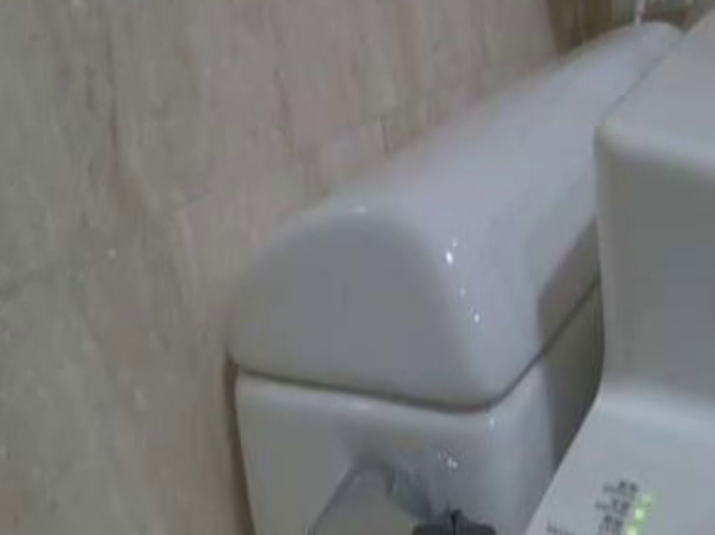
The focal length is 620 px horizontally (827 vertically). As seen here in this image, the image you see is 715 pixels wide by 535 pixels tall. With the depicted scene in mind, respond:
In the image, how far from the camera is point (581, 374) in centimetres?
26.8

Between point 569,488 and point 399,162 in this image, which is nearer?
point 569,488

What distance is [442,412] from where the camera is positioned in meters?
0.237

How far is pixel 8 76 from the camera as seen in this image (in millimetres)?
248

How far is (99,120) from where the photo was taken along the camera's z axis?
27.3cm

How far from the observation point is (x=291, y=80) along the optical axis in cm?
36.2

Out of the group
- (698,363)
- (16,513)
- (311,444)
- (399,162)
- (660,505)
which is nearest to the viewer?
(660,505)

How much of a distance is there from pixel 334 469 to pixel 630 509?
0.128m

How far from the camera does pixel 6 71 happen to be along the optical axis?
248 millimetres

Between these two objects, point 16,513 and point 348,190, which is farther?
point 348,190

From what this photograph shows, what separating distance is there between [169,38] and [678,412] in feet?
0.827

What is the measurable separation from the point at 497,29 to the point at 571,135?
10.92 inches

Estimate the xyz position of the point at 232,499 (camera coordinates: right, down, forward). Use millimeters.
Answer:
(-61, 85, 299)

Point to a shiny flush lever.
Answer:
(357, 520)

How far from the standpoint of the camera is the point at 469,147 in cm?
28.6

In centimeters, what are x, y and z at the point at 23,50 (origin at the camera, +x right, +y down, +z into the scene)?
(-12.5, -6.0, 25.3)

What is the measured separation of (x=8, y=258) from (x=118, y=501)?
8.1 cm

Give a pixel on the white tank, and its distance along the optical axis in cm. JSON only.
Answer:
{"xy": [442, 245], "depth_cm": 22.8}

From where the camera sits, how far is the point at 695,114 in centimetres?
21.0
